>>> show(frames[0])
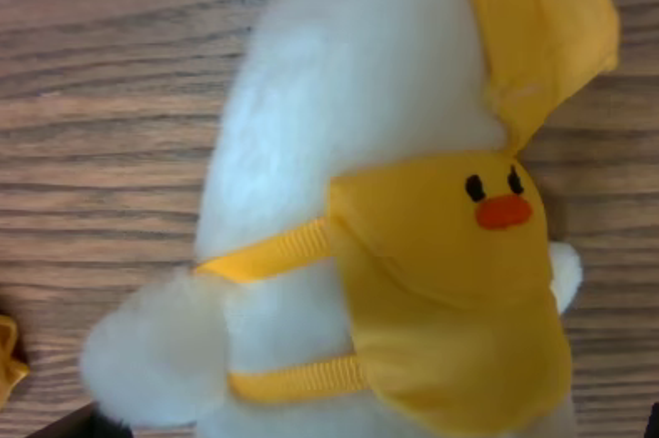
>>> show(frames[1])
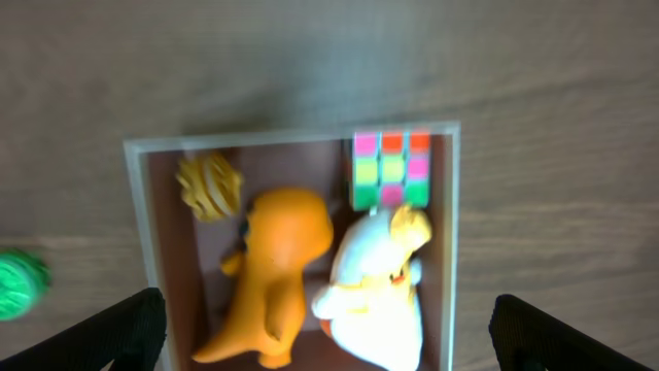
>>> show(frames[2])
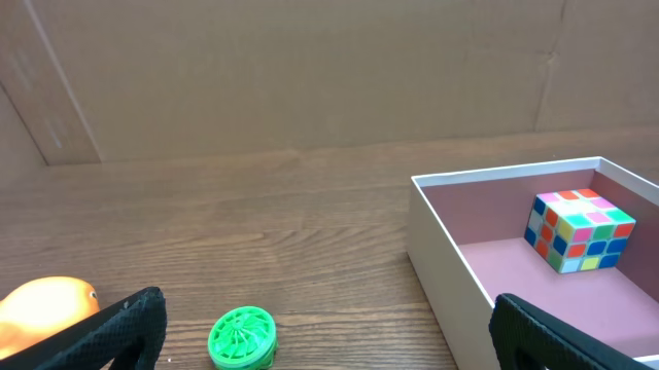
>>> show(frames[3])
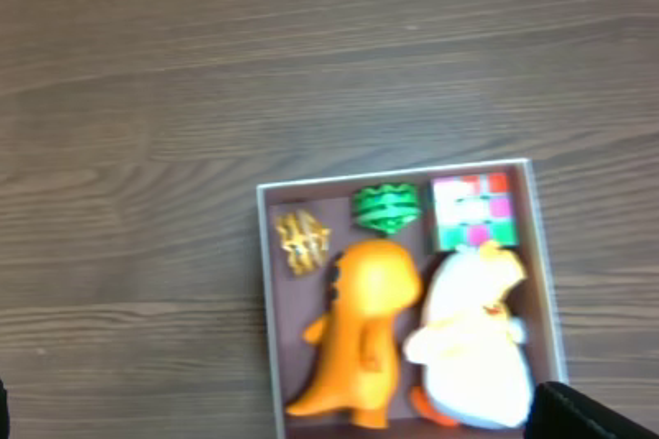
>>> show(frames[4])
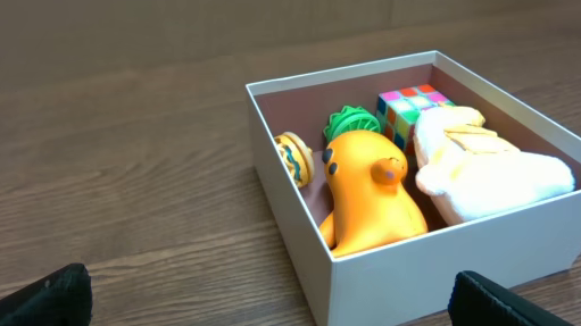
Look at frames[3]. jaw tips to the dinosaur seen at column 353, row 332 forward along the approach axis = 0.241 m
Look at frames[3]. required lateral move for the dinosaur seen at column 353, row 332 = right
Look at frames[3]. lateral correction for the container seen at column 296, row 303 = right
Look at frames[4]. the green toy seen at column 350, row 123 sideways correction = 0.072 m right
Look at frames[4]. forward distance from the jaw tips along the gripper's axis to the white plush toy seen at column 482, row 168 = 0.144 m
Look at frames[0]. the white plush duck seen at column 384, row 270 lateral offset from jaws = 0.001 m right
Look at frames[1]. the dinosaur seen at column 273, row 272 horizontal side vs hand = left
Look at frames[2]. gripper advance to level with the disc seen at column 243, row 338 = 0.101 m
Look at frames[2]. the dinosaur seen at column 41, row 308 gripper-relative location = 0.224 m left; 0.127 m down; 0.117 m forward
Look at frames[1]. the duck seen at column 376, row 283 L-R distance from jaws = 0.033 m right
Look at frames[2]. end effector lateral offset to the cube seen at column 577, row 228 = 0.213 m right
